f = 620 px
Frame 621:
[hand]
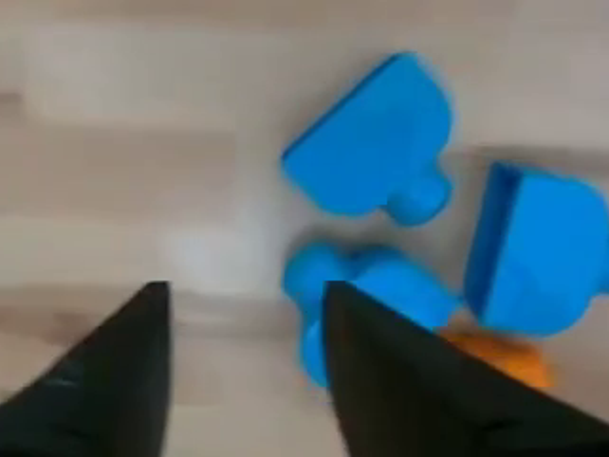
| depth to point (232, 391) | 0.295 m. |
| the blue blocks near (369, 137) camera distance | 0.241 m. |
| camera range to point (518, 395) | 0.072 m. |
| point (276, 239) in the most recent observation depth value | 0.280 m. |
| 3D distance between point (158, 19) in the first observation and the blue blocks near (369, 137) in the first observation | 0.103 m. |
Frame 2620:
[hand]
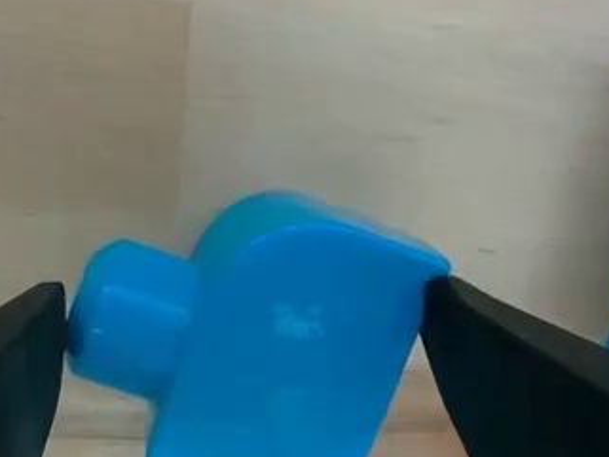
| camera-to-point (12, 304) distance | 0.088 m. |
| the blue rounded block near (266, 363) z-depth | 0.108 m. |
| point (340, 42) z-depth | 0.123 m. |
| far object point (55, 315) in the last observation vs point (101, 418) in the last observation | Point (101, 418) in the last observation. |
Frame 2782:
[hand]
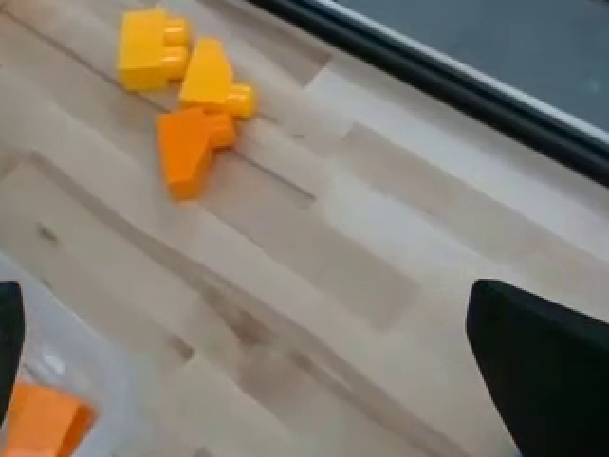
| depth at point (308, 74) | 0.522 m. |
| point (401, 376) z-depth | 0.422 m. |
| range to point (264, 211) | 0.471 m. |
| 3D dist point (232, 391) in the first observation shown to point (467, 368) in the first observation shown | 0.232 m. |
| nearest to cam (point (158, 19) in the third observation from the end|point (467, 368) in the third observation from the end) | Point (467, 368) in the third observation from the end. |
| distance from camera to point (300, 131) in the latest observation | 0.499 m. |
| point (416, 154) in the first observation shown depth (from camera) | 0.244 m. |
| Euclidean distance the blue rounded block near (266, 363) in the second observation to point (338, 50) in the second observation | 0.062 m. |
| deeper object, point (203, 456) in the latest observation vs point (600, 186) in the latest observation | Point (600, 186) in the latest observation. |
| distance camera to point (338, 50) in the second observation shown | 0.124 m. |
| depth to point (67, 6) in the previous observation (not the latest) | 0.109 m. |
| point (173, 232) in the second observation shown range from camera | 0.124 m. |
